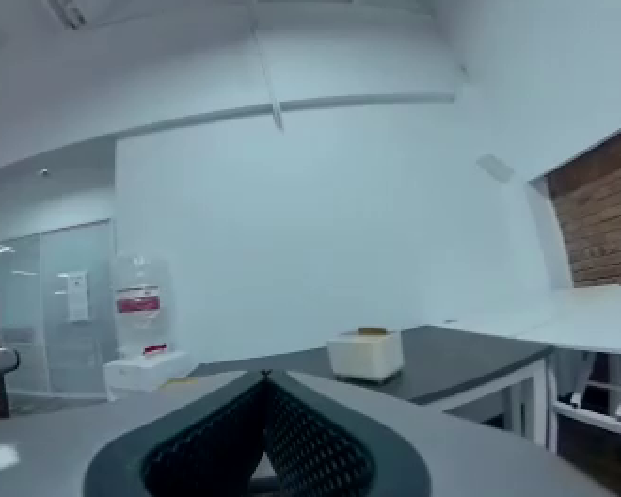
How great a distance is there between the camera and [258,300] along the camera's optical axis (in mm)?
1288

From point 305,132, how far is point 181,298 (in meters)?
1.042

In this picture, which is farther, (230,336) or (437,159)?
(437,159)

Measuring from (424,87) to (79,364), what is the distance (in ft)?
13.826

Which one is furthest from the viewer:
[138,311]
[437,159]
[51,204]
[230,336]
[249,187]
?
[51,204]

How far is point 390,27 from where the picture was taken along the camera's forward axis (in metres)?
1.573

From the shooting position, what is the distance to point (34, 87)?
50.40 inches

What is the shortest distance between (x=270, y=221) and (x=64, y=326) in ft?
10.499

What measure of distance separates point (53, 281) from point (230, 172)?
315.3 cm

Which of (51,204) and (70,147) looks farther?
(51,204)

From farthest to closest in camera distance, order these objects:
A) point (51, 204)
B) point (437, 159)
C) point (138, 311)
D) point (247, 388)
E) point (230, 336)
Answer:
point (51, 204) → point (437, 159) → point (230, 336) → point (138, 311) → point (247, 388)

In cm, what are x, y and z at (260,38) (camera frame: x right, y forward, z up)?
(-27.2, 147.1, 126.4)

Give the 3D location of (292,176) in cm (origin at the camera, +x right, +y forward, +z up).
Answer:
(-8.5, 139.3, 35.9)

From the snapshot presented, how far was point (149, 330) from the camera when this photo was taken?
0.994m

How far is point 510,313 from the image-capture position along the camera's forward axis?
111.5 cm

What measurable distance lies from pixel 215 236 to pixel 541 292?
1677 mm

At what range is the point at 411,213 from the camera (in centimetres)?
142.0

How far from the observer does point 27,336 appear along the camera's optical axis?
2556 millimetres

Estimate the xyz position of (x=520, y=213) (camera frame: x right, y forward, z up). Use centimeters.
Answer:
(113.7, 139.4, 17.7)

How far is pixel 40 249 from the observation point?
273.7 centimetres

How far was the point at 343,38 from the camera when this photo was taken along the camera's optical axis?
1522 millimetres

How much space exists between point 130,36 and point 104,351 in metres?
3.134
